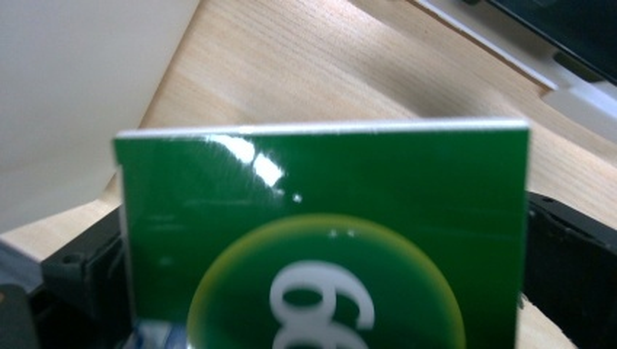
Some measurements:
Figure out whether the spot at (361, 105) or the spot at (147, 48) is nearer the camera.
The spot at (147, 48) is nearer the lens.
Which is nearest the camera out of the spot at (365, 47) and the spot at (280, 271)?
The spot at (280, 271) is the nearer one.
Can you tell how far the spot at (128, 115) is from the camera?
12.0 centimeters or so.
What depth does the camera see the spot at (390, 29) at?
Looks like 12.5 centimeters.
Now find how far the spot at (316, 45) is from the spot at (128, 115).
roughly 7.8 centimeters
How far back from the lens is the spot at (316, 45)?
That's 12.8 centimeters.
